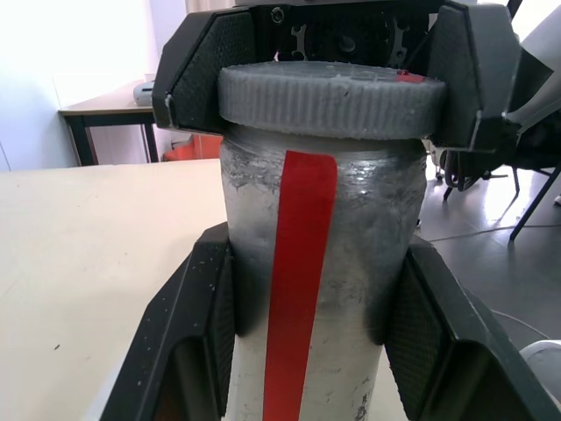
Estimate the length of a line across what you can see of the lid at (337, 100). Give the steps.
Physical size ≈ 4.1 cm
Edges: (218, 95), (442, 105)
Size in pixels = √((442 - 218)² + (105 - 95)²) = 224 px
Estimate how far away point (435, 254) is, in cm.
7.6
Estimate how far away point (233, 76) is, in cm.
6.2
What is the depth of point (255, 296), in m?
0.076
